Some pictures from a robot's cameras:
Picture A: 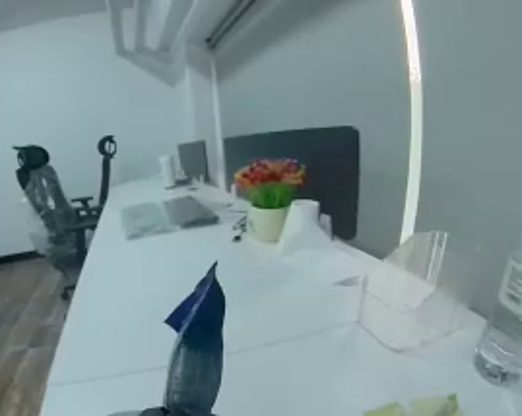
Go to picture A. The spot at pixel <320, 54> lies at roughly 113.9 cm from the camera.
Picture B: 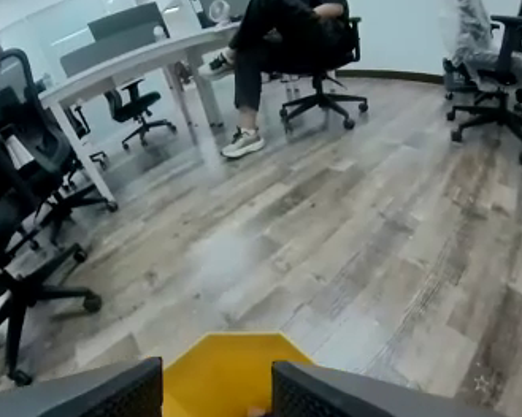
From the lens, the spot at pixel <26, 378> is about 43.3 cm away.
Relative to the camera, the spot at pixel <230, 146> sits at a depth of 145.4 cm.
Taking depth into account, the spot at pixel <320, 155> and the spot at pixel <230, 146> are 52.9 cm apart.
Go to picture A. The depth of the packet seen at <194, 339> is 11.3 cm.
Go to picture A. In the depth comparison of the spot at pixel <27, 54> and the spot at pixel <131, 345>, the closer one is the spot at pixel <131, 345>.
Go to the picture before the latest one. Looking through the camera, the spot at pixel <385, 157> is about 93.3 cm away.
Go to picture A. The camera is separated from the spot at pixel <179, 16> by 209.0 cm.
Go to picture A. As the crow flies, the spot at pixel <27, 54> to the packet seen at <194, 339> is 354.7 cm.
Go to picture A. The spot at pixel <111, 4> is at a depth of 171.6 cm.
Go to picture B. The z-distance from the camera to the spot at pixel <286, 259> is 72.3 cm.
